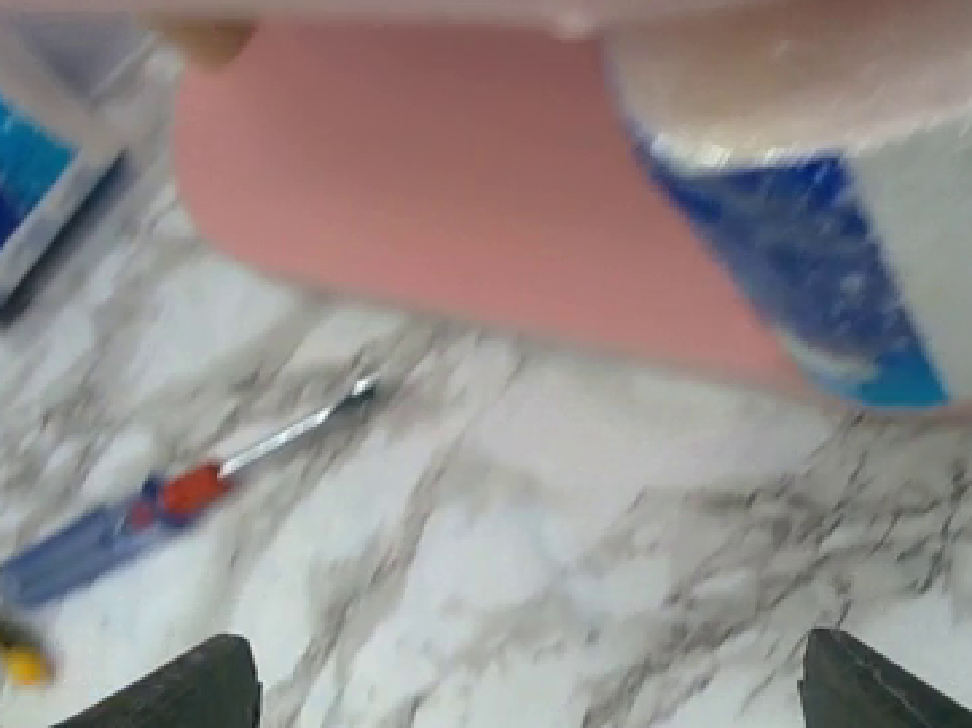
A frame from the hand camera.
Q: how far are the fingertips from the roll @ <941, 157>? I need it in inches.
Distance is 3.8 in.
